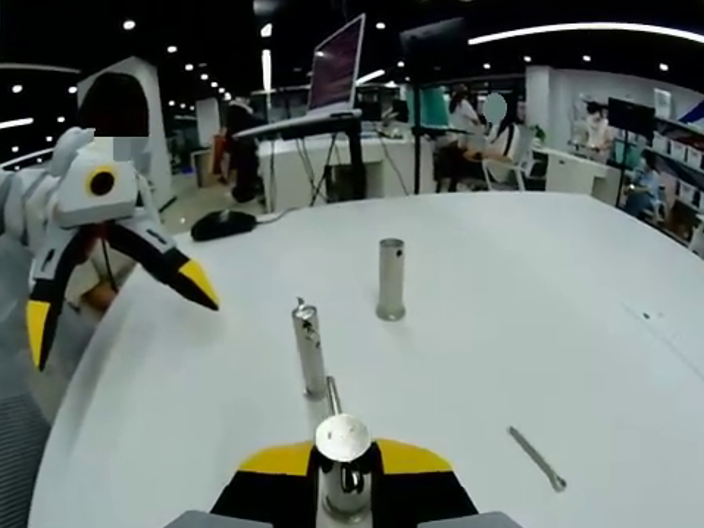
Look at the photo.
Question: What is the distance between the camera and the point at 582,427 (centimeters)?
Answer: 14.0 cm

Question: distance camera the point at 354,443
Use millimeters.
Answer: 97 mm

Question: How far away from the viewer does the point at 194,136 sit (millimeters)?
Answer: 4860 mm

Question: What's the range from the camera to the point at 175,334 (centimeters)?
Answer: 24.8 cm

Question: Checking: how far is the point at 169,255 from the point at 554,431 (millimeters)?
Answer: 318 mm

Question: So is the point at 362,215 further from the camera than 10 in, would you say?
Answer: Yes

